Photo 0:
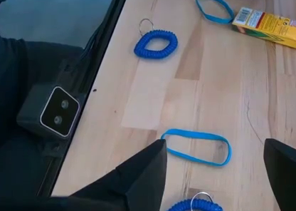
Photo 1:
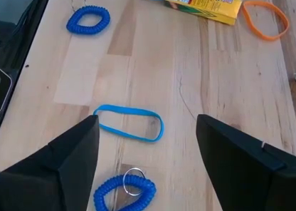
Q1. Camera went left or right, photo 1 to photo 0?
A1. left

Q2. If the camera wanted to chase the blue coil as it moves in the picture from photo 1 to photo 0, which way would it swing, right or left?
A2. right

